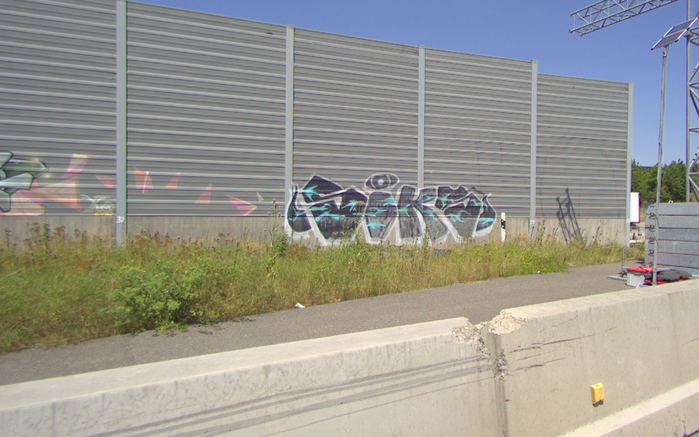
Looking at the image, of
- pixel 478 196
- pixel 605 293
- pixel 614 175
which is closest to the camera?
pixel 605 293

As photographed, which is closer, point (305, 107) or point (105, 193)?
point (105, 193)

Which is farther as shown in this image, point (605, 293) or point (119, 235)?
point (119, 235)

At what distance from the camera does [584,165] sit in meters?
14.3

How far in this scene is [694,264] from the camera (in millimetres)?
7671

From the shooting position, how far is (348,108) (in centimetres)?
1227

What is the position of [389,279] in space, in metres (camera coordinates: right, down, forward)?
(0.72, 1.03, 7.59)

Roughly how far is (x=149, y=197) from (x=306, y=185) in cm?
390

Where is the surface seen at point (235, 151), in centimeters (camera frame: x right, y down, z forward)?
(-295, -168, 1131)

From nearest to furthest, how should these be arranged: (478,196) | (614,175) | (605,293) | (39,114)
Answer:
(605,293) → (39,114) → (478,196) → (614,175)

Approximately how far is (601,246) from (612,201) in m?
2.60

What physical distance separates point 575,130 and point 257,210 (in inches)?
427

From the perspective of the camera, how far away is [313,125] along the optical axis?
11891 mm

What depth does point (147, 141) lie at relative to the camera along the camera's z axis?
10699mm

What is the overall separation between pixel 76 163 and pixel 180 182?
221 centimetres

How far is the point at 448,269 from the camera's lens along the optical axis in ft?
27.8

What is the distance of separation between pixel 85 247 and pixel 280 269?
4.94 meters

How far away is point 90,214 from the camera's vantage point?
1045cm

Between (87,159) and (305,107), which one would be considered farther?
(305,107)

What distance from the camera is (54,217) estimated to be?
33.6 ft

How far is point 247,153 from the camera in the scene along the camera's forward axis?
11439 mm

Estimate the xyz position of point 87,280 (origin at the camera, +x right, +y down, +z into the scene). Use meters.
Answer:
(-3.08, 0.69, 5.26)

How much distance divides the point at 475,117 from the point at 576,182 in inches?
173
